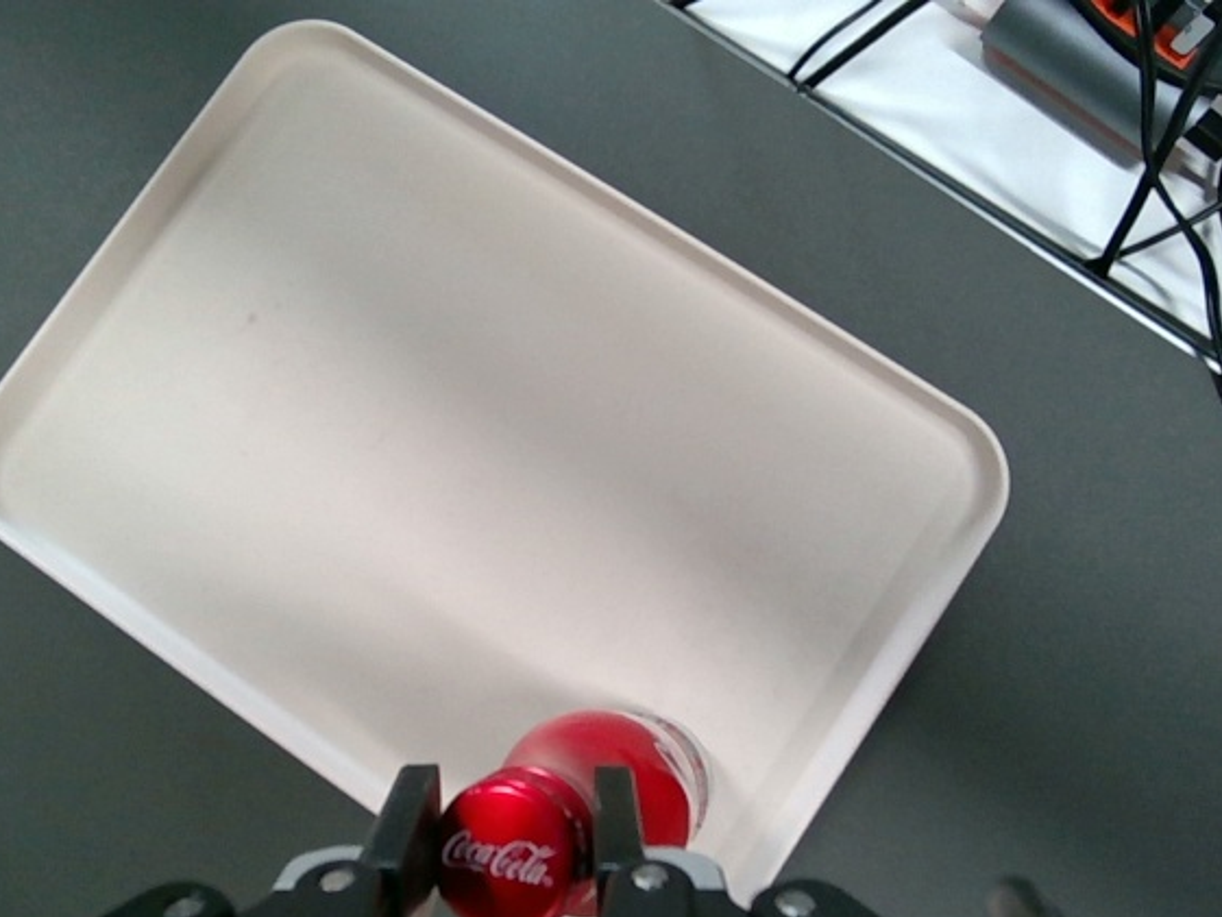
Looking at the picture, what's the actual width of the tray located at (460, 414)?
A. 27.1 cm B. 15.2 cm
A.

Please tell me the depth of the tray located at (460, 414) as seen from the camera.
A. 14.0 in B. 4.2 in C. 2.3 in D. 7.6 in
A.

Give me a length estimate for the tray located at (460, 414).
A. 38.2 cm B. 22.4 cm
A.

